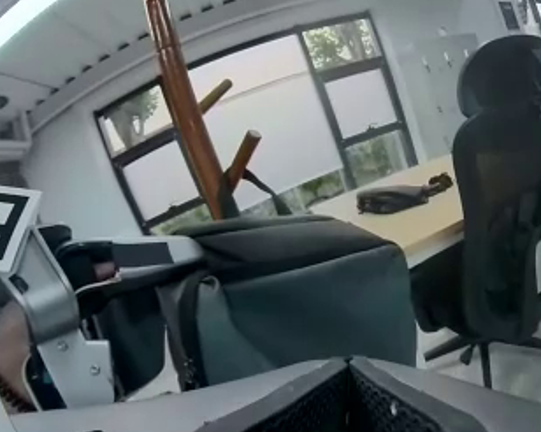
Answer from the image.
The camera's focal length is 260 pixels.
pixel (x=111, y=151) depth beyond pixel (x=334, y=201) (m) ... 1.7
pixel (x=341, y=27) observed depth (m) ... 2.6
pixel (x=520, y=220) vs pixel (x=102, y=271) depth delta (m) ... 0.3
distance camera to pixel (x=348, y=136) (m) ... 2.9
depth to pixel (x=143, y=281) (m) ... 0.2
